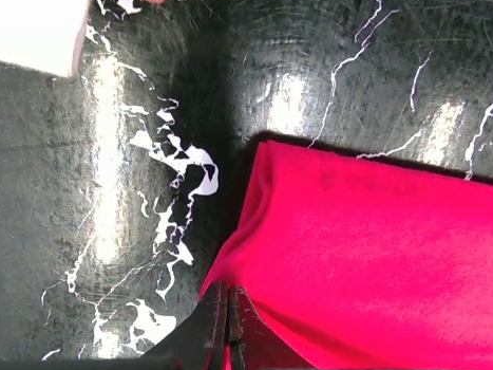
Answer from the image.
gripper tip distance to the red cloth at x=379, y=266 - 5.6 centimeters
